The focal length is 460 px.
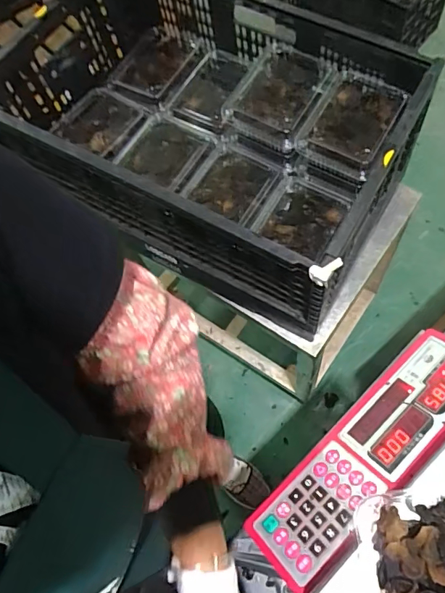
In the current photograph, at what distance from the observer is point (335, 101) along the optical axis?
723 millimetres

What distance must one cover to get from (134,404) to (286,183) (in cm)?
50.5

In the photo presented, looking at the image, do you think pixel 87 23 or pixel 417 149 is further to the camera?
pixel 417 149

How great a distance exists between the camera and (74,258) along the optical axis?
0.312 meters

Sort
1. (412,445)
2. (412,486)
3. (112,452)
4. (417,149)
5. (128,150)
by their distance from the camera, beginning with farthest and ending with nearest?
1. (417,149)
2. (128,150)
3. (412,445)
4. (412,486)
5. (112,452)

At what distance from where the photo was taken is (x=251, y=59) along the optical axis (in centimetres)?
84.9

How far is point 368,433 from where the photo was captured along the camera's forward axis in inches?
17.81

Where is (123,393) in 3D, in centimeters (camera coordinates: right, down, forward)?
(-7.9, 8.1, 38.4)

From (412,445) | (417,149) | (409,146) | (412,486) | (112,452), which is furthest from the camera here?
(417,149)

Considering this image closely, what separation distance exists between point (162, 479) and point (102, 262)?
0.549ft

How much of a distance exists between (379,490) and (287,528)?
0.097 metres

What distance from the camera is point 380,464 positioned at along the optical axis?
1.404ft

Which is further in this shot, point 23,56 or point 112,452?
point 23,56

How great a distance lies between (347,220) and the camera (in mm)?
561

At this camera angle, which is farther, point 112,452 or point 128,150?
point 128,150

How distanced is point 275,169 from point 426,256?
0.859 m

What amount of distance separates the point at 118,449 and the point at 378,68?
69.2 centimetres

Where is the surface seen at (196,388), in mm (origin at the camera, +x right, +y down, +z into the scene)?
(-22, 81, 403)

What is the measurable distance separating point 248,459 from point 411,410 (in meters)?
0.875

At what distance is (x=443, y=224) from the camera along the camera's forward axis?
1449 mm

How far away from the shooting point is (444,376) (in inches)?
17.91

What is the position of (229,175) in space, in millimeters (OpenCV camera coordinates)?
(15, -198, 770)

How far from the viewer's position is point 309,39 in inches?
29.72
